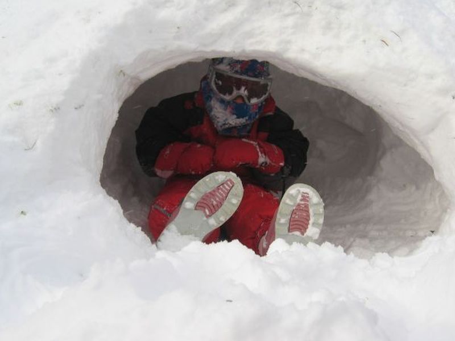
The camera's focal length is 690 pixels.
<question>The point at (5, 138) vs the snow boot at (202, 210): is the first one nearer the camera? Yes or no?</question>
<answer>Yes.</answer>
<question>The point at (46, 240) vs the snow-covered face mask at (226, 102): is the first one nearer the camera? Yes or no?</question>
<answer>Yes.</answer>
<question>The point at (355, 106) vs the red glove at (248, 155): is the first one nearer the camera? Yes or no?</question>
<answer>No.</answer>
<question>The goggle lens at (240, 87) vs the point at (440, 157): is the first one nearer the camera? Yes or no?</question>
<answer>No.</answer>
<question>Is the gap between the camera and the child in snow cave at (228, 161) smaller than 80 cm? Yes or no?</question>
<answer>No.</answer>
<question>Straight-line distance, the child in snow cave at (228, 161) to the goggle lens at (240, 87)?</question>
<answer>206 mm.</answer>
